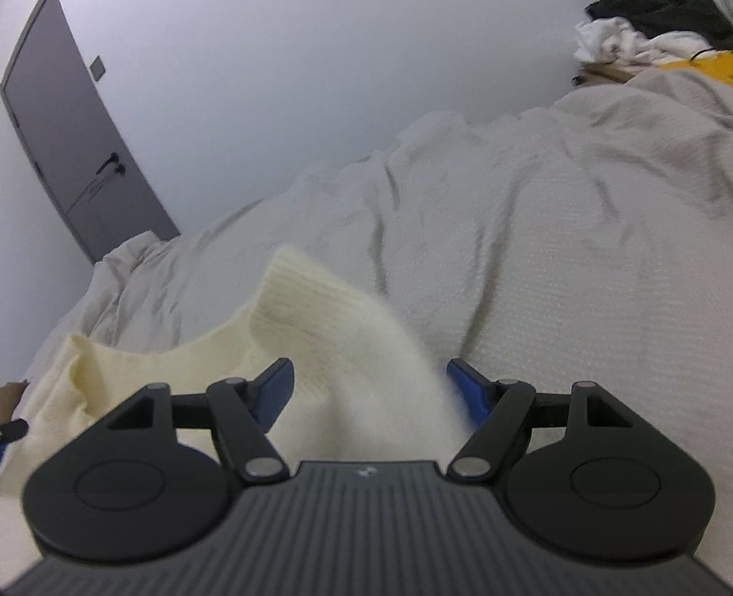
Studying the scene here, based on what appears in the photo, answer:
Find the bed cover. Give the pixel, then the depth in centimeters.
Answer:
(554, 223), 25.4 centimeters

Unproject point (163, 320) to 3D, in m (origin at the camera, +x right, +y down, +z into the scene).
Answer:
(-0.294, 0.035, 0.455)

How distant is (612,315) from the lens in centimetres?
17.4

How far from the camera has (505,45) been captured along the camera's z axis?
2.128 feet

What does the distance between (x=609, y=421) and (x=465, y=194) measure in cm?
31.7

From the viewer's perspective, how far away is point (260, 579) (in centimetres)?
3.4

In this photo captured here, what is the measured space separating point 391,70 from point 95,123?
128.2cm

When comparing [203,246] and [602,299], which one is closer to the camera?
[602,299]

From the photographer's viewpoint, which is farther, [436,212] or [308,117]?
[308,117]

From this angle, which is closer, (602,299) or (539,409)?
(539,409)

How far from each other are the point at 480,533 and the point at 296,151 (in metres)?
1.08

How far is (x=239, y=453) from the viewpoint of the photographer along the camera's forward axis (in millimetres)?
62

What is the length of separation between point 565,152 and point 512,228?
15.5 centimetres

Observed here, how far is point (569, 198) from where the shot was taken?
0.876 ft

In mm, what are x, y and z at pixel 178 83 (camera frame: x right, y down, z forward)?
(-620, -695, 886)

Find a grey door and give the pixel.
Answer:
[72, 143]

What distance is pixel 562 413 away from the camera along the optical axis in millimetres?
83

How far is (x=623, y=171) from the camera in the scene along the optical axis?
0.26 meters

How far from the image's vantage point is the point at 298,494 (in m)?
0.05
